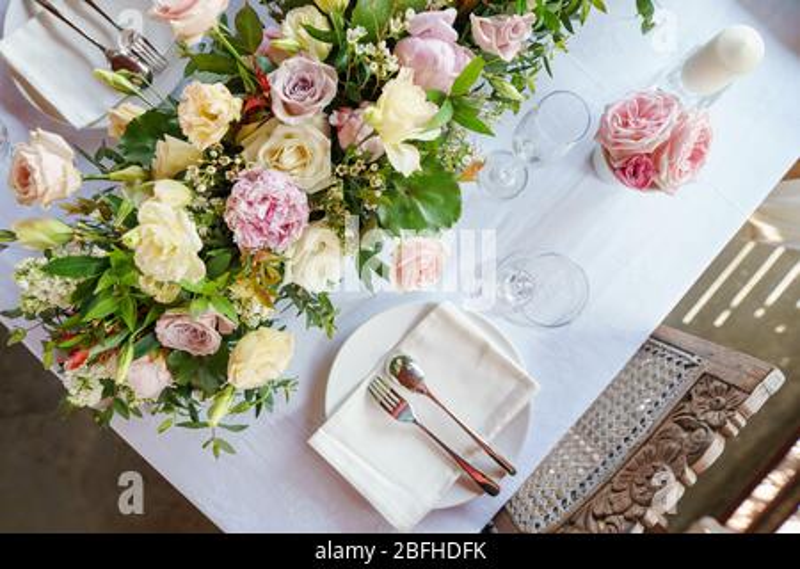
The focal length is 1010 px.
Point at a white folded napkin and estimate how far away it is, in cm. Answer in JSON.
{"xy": [404, 445], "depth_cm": 125.1}
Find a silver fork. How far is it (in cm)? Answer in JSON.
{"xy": [409, 416], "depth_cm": 124.1}
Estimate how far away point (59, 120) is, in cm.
121.8
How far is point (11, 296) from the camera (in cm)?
125.4
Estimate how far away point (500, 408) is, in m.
1.254
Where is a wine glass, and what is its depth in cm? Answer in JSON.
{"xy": [537, 143], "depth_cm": 126.4}
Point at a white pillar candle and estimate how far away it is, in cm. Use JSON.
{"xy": [724, 61], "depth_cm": 117.6}
